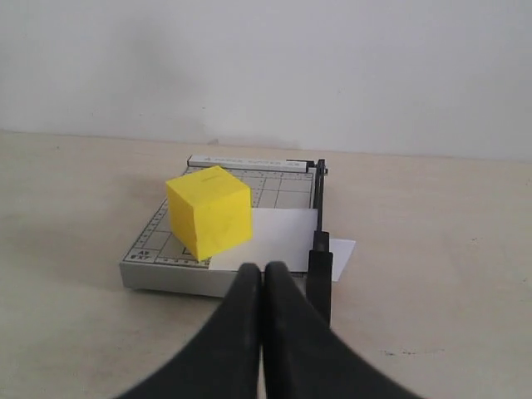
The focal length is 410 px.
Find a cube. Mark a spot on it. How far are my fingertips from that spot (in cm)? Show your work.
Where the fingertips would meet: pixel (262, 291), depth ≈ 12.0 cm
Cube: pixel (209, 203), depth ≈ 36.8 cm
Forward = object depth − fingertip depth = 36.8 − 12.0 = 24.8 cm
Right of the fingertips ≈ -4.9 cm
Down from the fingertips ≈ -1.3 cm
Total distance = √(forward² + right² + down²) = √(24.8² + (-4.9)² + (-1.3)²) = 25.3 cm
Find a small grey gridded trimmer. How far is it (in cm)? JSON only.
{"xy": [158, 262], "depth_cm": 39.1}
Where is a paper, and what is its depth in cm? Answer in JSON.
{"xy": [283, 232], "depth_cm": 42.8}
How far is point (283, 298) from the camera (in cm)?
9.4
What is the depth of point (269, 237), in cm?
42.0
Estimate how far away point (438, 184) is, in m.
0.593
